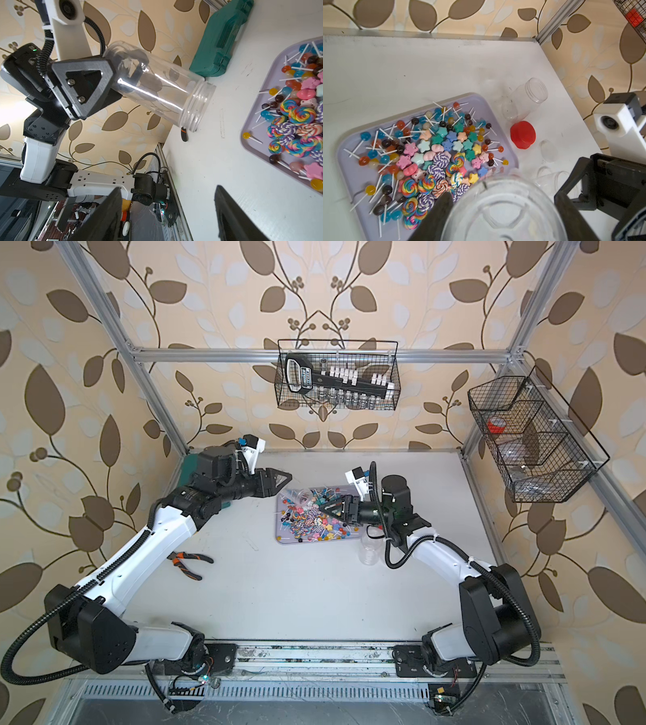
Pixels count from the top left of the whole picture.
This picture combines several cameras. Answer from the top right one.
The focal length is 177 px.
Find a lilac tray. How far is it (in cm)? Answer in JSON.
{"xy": [356, 176], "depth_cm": 28.3}
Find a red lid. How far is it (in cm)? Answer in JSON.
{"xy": [523, 135], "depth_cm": 47.5}
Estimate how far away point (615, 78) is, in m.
0.671
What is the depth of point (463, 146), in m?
0.393
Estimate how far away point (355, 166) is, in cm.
28.8
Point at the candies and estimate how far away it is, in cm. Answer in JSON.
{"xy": [430, 157], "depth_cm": 34.0}
